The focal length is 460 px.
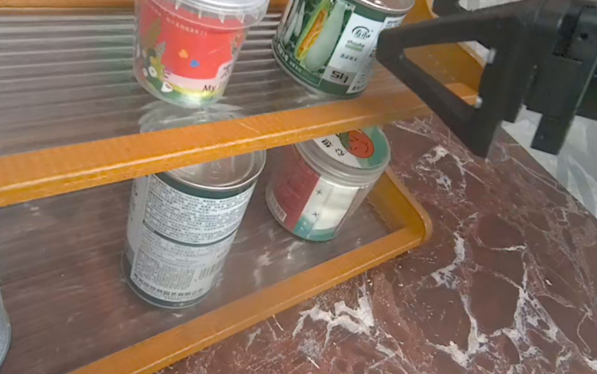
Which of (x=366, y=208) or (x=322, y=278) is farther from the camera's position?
(x=366, y=208)

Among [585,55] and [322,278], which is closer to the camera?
[585,55]

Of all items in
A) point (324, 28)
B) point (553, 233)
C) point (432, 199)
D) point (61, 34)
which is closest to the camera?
point (61, 34)

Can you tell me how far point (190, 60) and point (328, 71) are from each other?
0.103 metres

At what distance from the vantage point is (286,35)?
312 millimetres

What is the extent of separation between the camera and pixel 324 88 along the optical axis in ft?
1.038

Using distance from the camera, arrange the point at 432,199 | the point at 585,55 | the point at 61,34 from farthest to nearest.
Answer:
the point at 432,199
the point at 61,34
the point at 585,55

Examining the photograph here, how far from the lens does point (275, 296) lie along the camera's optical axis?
36.0cm

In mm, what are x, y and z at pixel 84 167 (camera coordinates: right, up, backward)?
(-93, 8, -197)

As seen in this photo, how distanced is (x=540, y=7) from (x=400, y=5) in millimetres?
104

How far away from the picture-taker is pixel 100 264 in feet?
1.123

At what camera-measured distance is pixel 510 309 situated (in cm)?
49.1

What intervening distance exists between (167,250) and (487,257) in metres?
0.385

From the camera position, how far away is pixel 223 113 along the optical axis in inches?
10.36

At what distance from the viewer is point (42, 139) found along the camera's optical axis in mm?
206

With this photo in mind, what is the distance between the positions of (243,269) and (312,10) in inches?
7.87

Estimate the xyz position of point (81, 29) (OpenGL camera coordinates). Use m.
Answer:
(-0.125, 0.084, -0.265)

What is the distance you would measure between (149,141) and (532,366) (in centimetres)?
41.6

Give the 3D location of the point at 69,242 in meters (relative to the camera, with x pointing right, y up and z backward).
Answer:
(-0.176, -0.040, -0.343)

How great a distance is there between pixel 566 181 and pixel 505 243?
0.284 meters

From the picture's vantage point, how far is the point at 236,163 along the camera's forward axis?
0.268 metres

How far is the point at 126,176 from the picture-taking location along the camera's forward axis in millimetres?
210

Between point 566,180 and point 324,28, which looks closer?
point 324,28
